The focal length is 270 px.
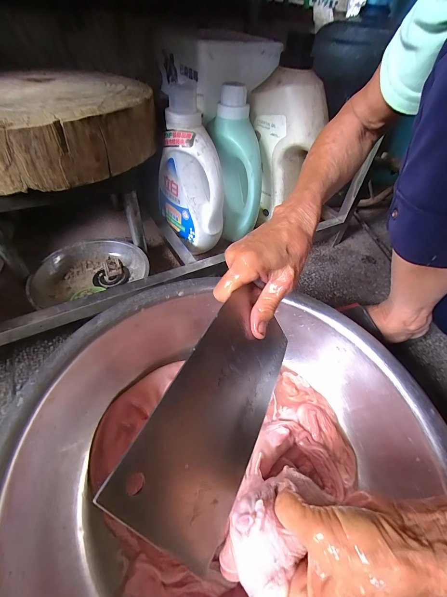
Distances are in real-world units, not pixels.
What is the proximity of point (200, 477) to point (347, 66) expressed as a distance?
0.815 meters

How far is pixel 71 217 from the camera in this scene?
0.646 m

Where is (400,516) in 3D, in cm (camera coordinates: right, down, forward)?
(11.8, 14.5, 17.8)

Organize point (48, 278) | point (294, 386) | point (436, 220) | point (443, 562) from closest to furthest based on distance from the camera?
point (443, 562)
point (436, 220)
point (294, 386)
point (48, 278)

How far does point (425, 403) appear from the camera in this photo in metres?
0.293

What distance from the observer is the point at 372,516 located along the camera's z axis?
0.572 feet

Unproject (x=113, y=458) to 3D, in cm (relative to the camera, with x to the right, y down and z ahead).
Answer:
(-13.3, 19.4, 32.3)

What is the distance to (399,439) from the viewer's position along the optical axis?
0.306 meters

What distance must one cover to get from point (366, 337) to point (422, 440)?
4.76 inches

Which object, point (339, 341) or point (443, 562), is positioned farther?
point (339, 341)

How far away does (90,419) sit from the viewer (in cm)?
34.1

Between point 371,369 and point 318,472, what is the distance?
0.471 feet

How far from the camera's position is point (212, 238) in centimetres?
56.6

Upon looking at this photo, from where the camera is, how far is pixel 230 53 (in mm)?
534

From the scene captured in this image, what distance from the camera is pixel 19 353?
1.415 ft

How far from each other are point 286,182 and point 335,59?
0.934 ft

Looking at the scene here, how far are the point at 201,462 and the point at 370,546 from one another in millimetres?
151

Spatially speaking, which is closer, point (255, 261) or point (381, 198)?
point (255, 261)

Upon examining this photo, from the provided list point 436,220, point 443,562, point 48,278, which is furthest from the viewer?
point 48,278

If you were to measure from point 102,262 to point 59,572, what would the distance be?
47.9 centimetres

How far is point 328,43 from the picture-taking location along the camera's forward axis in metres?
0.579

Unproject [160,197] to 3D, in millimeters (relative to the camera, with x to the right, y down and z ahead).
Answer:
(-143, -228, 604)

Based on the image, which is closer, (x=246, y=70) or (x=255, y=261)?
(x=255, y=261)
